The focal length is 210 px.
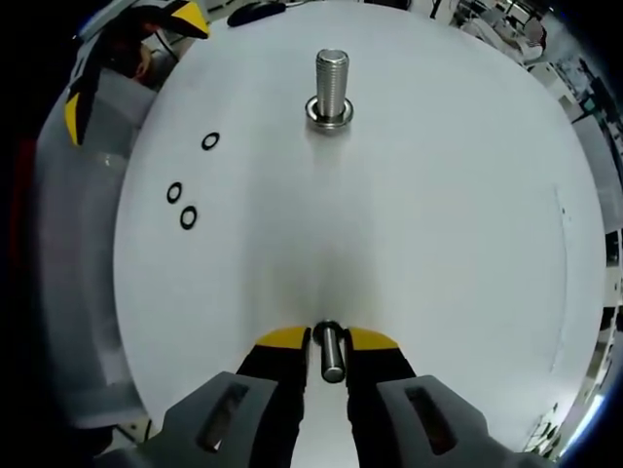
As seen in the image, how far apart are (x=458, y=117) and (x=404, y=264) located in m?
0.17

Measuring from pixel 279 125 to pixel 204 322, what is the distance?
16.5 centimetres

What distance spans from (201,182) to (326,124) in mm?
108

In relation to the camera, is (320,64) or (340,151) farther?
(340,151)

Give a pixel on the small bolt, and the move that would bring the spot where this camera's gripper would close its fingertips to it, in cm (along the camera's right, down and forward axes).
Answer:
(331, 354), offset (0.2, -0.7, -3.9)

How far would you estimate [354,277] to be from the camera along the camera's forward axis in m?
0.13

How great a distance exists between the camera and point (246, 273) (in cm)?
13.3

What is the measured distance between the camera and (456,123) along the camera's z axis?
14.9 cm

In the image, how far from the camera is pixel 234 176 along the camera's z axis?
0.471 feet

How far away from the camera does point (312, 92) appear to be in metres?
0.15

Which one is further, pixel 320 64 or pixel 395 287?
pixel 395 287

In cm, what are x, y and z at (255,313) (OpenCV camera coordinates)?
(-4.3, 5.0, 12.9)

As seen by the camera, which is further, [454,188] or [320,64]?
[454,188]

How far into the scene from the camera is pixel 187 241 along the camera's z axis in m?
0.14

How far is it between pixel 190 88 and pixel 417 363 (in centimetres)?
36.2

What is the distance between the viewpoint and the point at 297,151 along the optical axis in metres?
0.14

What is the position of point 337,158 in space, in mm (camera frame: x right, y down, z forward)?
(14, -59, 143)

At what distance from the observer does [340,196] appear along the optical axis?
13.9 cm
